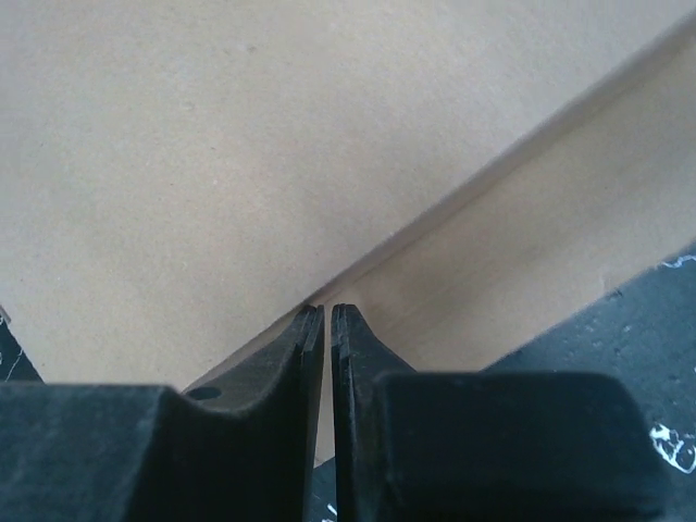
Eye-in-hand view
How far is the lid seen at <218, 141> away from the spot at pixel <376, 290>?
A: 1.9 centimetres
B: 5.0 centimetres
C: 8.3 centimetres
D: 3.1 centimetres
C

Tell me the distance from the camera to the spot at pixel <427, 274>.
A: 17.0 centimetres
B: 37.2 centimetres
A

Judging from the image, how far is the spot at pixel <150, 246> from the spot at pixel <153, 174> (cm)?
2.3 centimetres

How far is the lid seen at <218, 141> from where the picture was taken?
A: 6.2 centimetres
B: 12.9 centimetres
B

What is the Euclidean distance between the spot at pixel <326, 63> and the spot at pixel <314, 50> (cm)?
0.5 centimetres

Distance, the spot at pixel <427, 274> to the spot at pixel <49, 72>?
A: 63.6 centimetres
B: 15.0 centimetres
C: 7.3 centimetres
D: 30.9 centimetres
B

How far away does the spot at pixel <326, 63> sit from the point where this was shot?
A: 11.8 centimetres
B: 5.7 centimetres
A

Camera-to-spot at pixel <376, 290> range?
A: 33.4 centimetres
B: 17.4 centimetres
B

